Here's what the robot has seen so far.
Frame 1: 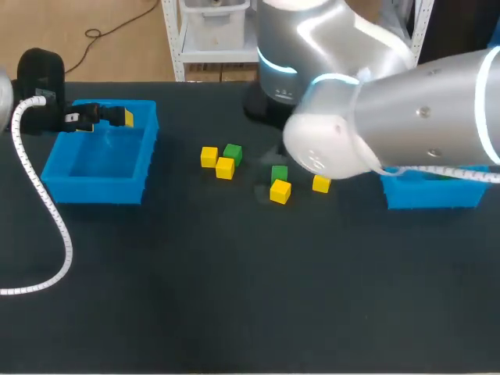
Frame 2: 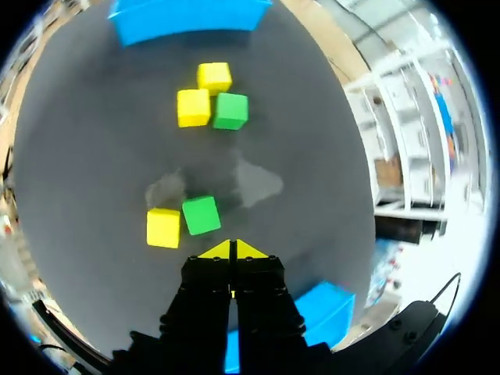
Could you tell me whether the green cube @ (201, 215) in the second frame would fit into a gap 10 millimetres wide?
nope
